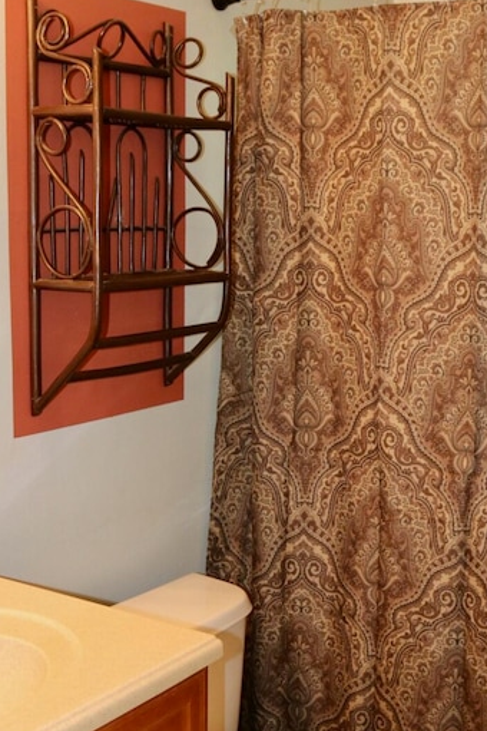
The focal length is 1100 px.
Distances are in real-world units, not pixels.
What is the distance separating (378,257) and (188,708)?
3.64 ft

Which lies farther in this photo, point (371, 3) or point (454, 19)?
point (371, 3)

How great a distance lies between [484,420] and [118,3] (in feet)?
3.59

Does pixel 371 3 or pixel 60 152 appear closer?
pixel 60 152

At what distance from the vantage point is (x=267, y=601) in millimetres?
2527

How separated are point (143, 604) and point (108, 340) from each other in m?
0.53

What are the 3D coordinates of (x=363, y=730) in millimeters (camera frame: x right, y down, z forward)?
(268, 818, 2463)

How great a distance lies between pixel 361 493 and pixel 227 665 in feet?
1.60

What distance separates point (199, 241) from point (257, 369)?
0.31 metres

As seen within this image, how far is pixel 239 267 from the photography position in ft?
8.17

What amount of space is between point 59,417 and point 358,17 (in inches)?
40.8

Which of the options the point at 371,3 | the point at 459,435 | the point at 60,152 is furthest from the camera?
the point at 371,3

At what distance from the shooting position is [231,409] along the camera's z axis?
2.50m

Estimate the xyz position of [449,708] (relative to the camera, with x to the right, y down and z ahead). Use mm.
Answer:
(443, 740, 2365)

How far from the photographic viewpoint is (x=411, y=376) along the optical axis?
231cm

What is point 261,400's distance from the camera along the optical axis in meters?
2.47

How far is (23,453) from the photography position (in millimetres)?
1968

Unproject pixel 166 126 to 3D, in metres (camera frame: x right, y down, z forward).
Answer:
(-0.14, -0.45, 2.09)

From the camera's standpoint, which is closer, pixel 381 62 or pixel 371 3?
pixel 381 62

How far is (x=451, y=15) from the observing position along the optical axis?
220 centimetres

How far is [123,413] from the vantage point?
7.31 ft

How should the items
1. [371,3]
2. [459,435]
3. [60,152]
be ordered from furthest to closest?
[371,3] → [459,435] → [60,152]

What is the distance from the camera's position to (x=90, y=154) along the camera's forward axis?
6.78ft
